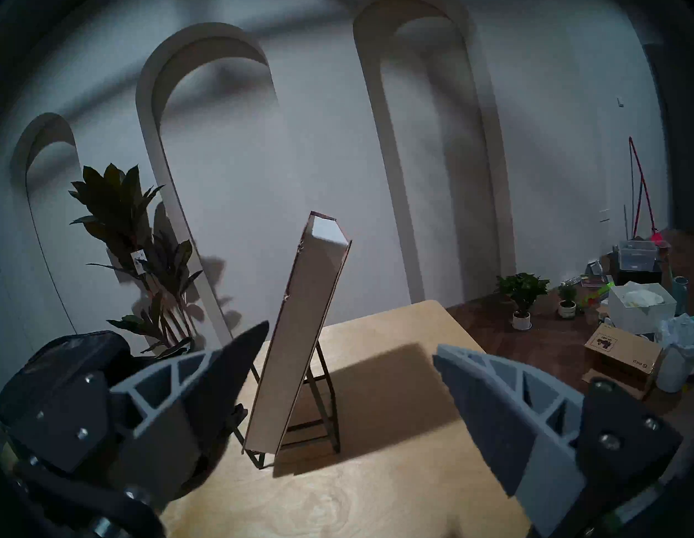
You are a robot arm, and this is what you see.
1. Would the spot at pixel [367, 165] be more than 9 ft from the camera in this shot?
No
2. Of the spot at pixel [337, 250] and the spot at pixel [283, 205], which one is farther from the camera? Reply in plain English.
The more distant is the spot at pixel [283, 205].
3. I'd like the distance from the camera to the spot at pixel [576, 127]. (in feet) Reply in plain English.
About 5.2 ft.
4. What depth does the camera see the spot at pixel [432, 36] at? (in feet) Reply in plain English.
The camera is 5.0 ft from the spot at pixel [432, 36].
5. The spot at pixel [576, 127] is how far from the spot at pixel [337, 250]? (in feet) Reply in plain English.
Best guess: 7.6 ft.
